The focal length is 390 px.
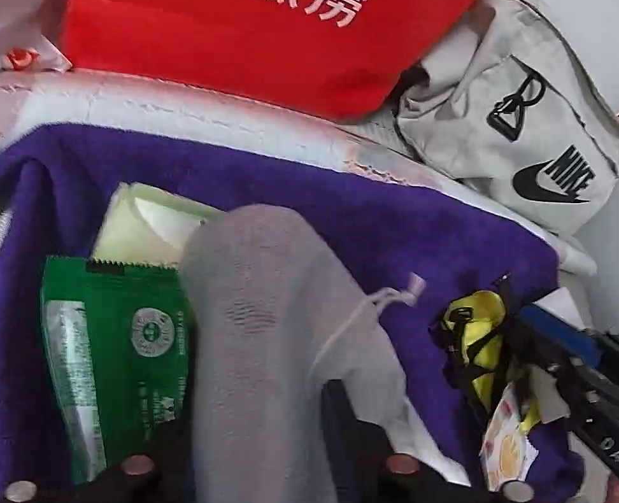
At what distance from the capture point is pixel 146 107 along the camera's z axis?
0.516 ft

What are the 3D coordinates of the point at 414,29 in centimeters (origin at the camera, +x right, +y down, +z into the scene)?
(7.0, -14.4, 21.7)

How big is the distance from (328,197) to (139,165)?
9.4cm

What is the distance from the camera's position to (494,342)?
0.725 ft

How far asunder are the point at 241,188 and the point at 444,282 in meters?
0.15

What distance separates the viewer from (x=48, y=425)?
0.294ft

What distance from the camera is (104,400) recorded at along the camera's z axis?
0.315 ft

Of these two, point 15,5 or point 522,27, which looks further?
point 522,27

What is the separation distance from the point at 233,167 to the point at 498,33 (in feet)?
0.77

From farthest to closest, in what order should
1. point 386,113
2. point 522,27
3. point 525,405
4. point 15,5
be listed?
point 386,113, point 522,27, point 525,405, point 15,5

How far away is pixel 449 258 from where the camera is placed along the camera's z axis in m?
0.25

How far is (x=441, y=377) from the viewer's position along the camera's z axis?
21.6cm

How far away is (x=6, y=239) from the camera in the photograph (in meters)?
0.10

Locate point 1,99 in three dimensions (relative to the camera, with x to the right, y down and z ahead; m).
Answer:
(-0.130, -0.072, 0.122)

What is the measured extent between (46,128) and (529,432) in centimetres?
33.4

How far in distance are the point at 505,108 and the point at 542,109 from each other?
1.55 inches

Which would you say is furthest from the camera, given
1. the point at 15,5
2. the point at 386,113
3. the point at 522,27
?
the point at 386,113

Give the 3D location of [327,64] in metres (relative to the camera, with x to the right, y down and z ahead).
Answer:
(0.014, -0.121, 0.233)

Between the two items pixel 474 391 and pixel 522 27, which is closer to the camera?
pixel 474 391

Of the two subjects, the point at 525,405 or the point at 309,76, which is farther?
the point at 309,76

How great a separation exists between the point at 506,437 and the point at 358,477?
160mm

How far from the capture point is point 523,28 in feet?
0.78

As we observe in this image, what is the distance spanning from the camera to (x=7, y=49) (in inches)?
5.74
